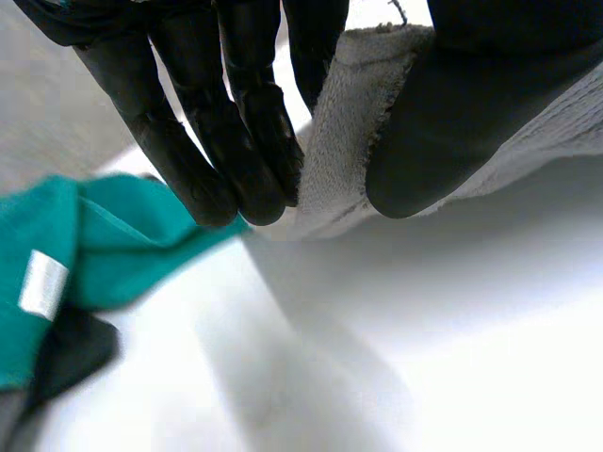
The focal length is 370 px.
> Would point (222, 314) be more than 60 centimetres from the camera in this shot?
no
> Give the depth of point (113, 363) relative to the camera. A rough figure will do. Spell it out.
thirty centimetres
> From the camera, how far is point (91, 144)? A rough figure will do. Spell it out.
sixty-four centimetres
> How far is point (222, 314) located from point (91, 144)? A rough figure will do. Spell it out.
fifty centimetres
